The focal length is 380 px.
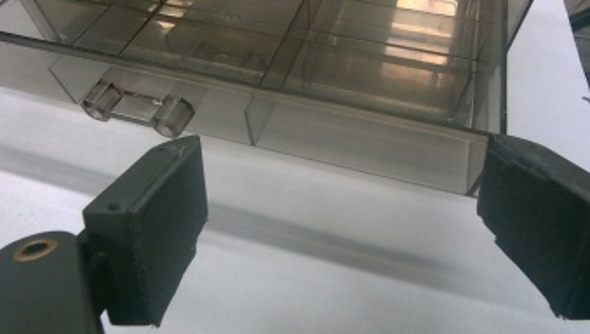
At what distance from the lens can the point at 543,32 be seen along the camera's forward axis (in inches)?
8.97

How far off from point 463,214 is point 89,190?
0.160m

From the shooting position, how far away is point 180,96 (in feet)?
0.392

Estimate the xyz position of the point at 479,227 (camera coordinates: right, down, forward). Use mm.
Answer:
(77, 25, 154)

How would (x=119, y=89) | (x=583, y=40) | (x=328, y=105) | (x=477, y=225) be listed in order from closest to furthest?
(x=328, y=105) → (x=119, y=89) → (x=477, y=225) → (x=583, y=40)

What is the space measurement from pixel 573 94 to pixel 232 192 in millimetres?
187

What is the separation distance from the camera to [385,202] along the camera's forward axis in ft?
0.532

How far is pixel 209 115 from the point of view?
0.124 m

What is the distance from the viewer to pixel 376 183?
16.8 cm

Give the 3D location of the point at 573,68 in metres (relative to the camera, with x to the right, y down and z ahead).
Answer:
(0.160, -0.057, 0.206)

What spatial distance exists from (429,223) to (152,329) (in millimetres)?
112

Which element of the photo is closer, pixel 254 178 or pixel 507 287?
pixel 507 287

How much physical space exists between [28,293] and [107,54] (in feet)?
0.275

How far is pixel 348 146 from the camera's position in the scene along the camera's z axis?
12.0 cm

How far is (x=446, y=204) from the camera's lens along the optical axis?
6.33 inches

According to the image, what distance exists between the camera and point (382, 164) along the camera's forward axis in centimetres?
12.2

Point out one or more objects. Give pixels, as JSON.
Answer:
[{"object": "small clear handle", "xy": [134, 108]}]

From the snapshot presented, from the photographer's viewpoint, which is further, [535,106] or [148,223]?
[535,106]
